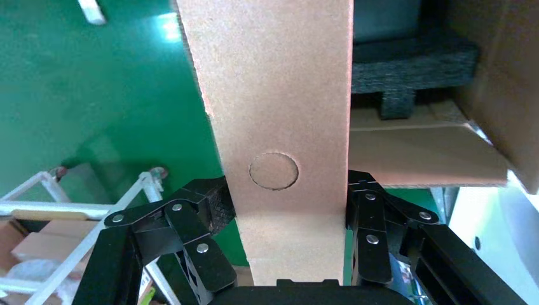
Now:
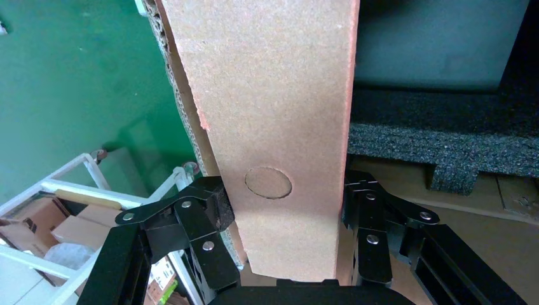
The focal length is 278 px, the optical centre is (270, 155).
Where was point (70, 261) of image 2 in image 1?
[35, 276]
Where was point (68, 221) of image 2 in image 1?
[30, 238]
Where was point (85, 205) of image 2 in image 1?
[47, 221]
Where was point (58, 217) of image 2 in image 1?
[16, 238]
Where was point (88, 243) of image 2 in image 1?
[55, 256]
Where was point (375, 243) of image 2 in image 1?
on the gripper
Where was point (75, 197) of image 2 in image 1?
[35, 214]
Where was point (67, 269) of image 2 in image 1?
[32, 283]
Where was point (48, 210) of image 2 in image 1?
[5, 232]
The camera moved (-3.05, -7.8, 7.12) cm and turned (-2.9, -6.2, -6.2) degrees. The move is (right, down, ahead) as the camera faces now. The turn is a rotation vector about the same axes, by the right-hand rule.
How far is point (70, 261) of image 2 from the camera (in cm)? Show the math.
In image 1: (35, 276)
Lens distortion: small
Corrected for the turn = (35, 276) rotated by (2.9, 6.2, 6.2) degrees = (76, 229)
Parallax in y = 229 - 261 = -32 px
Pixels from centre = 229 - 155 = 74 px
Depth = (focal length * move down - pixels from centre * move ahead) / parallax = (278 * (-7.8) - 74 * 7.12) / (-32) = (-2168.4 - 526.88) / (-32) = -2695.28 / (-32) = 84.2 cm
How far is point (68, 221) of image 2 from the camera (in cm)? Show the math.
In image 1: (30, 238)
Lens distortion: small
Corrected for the turn = (30, 238) rotated by (2.9, 6.2, 6.2) degrees = (74, 195)
Parallax in y = 195 - 221 = -26 px
Pixels from centre = 195 - 155 = 40 px
Depth = (focal length * move down - pixels from centre * move ahead) / parallax = (278 * (-7.8) - 40 * 7.12) / (-26) = (-2168.4 - 284.8) / (-26) = -2453.2 / (-26) = 94.4 cm
